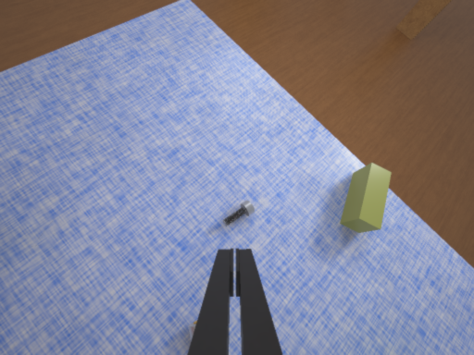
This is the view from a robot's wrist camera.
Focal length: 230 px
Q: Give me the range from the camera to the bolt near [239, 213]. I need it in m.
A: 0.229
Q: Give me the range from the camera to the block near [366, 198]. I need it in m.
A: 0.237
Q: Give me the range from the camera to point [289, 21]. I need it in m.
A: 1.593
